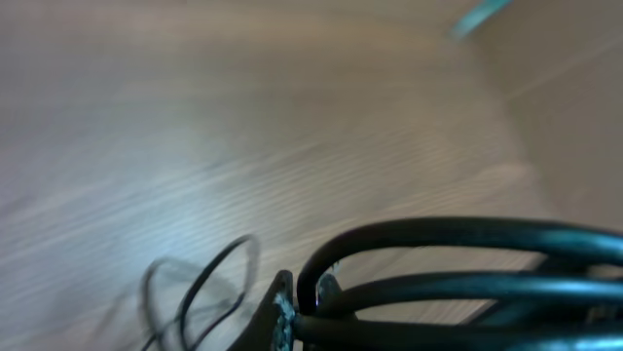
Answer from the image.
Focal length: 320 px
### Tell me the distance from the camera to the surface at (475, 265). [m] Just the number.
0.561

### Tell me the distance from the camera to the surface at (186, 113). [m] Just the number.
0.392

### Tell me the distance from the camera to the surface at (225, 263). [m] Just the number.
0.357

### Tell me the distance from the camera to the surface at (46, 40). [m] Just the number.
0.340

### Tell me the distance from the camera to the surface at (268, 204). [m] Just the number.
0.405

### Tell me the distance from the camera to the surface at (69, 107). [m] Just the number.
0.330

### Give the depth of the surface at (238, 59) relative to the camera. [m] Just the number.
0.455

